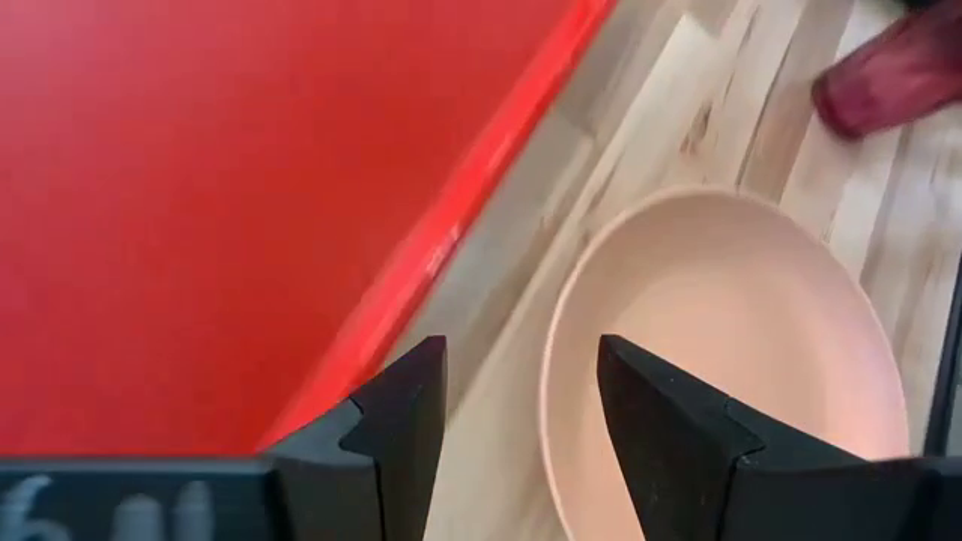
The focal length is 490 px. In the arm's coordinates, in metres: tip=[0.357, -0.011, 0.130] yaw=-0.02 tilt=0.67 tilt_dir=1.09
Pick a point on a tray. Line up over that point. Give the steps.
Tray: at (226, 196)
Going straight down, the gripper lands at: (410, 380)
Offset right in the image ≈ -0.091 m
Offset up in the image ≈ 0.083 m
Image right, in the arm's axes = (cos(yaw), sin(yaw)) = (cos(-0.02), sin(-0.02)) = (1.000, -0.020)
Image up, in the arm's axes = (-sin(yaw), cos(yaw)) = (0.020, 1.000)
Move = offset right × image right + offset up × image up = -0.091 × (1.000, -0.020) + 0.083 × (0.020, 1.000) = (-0.089, 0.085) m
Target = tip + move = (0.357, -0.011) + (-0.089, 0.085) = (0.268, 0.074) m
Distance to move = √((-0.089)² + 0.085²) = 0.123 m
Lined up before moving (within 0.02 m)? 0.123 ≥ 0.02, so no
